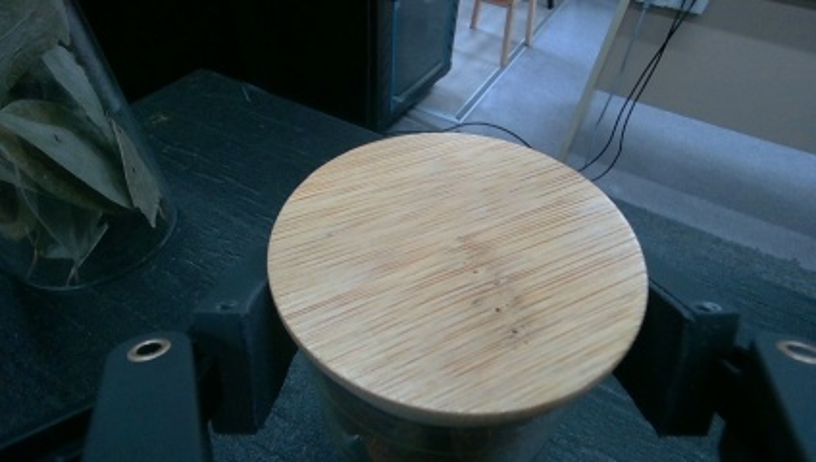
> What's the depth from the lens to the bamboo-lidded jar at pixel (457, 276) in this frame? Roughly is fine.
7 cm
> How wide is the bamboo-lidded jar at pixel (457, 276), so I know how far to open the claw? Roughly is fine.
6 cm
